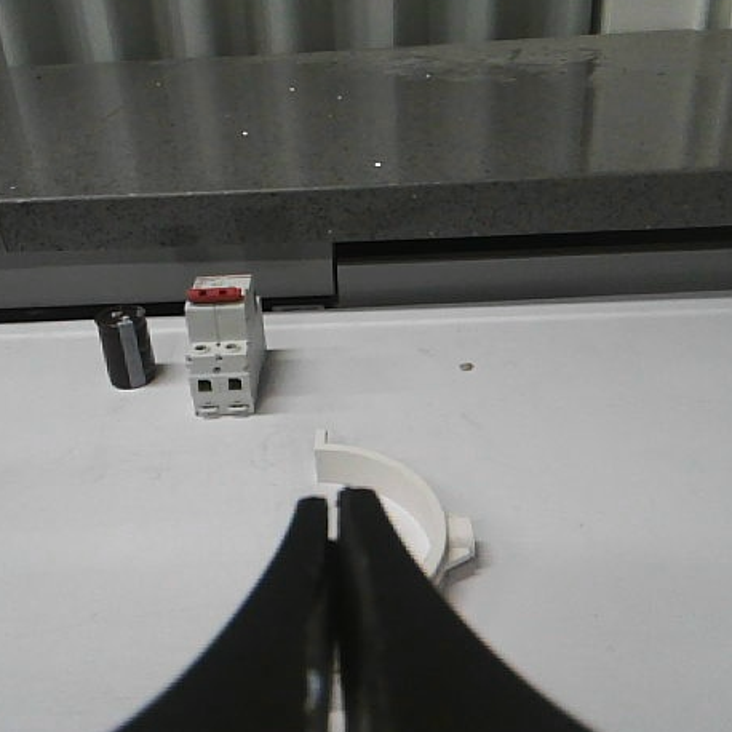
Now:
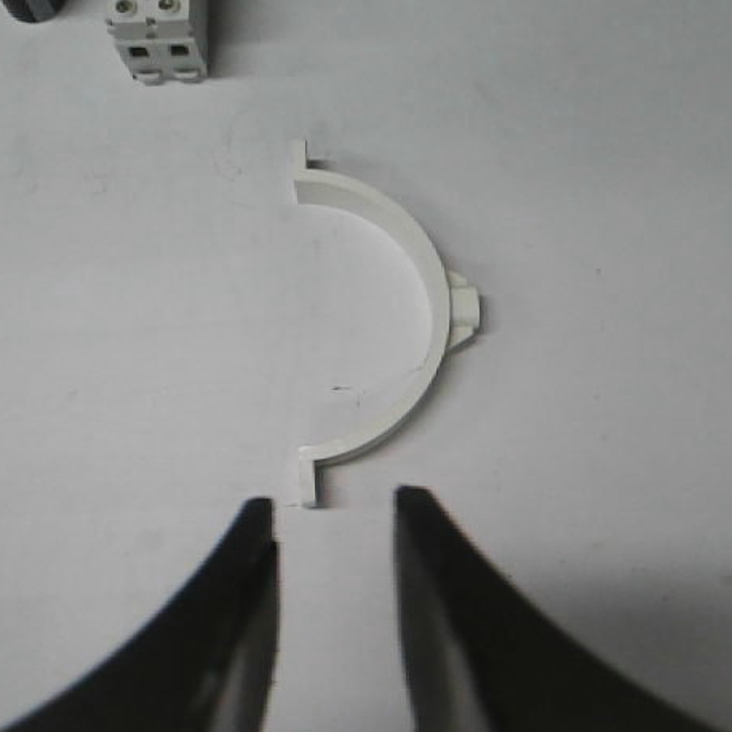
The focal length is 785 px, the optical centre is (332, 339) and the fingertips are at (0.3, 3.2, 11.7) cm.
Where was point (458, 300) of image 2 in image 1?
[454, 525]
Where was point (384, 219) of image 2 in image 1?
[389, 481]
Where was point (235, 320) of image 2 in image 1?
[254, 556]
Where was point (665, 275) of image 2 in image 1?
[640, 527]
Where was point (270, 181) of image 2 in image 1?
[296, 469]
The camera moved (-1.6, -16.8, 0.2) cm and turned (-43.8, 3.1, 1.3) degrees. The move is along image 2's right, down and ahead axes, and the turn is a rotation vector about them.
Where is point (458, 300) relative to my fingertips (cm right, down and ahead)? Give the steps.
Match in image 1: (454, 525)
Lens distortion: small
With the camera's turn undone = (454, 525) rotated by (43.8, -3.1, -1.3) degrees = (418, -125)
Disparity in y = -125 − 300 = -425 px
Pixels from centre = -125 − 339 = -464 px
Depth = (focal length × move down − pixels from centre × move ahead) ÷ disparity = (785 × (-16.8) − (-464) × 0.2) ÷ (-425) = (-13188 − (-92.8)) ÷ (-425) = -13095.2 ÷ (-425) = 30.8 cm
Right of the camera = (x − centre x) × depth ÷ focal length = (458 − 332) × 30.8 ÷ 785 = 4.9 cm
Down from the camera = (y − centre y) × depth ÷ focal length = (300 − 339) × 30.8 ÷ 785 = -1.5 cm
From the fingertips = (right, down, depth) − fingertips = (4.9, -1.5, 30.8) − (0.3, 3.2, 11.7) = (4.6, -4.7, 19.1) cm
Between the fingers? no
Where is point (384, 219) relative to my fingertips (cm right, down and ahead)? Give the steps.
Match in image 1: (389, 481)
Lens distortion: small
With the camera's turn undone = (389, 481) rotated by (43.8, -3.1, -1.3) degrees = (346, -182)
Disparity in y = -182 − 219 = -401 px
Pixels from centre = -182 − 339 = -521 px
Depth = (focal length × move down − pixels from centre × move ahead) ÷ disparity = (785 × (-16.8) − (-521) × 0.2) ÷ (-401) = (-13188 − (-104.2)) ÷ (-401) = -13083.8 ÷ (-401) = 32.6 cm
Right of the camera = (x − centre x) × depth ÷ focal length = (384 − 332) × 32.6 ÷ 785 = 2.2 cm
Down from the camera = (y − centre y) × depth ÷ focal length = (219 − 339) × 32.6 ÷ 785 = -5.0 cm
From the fingertips = (right, down, depth) − fingertips = (2.2, -5.0, 32.6) − (0.3, 3.2, 11.7) = (1.9, -8.2, 20.9) cm
Between the fingers? no
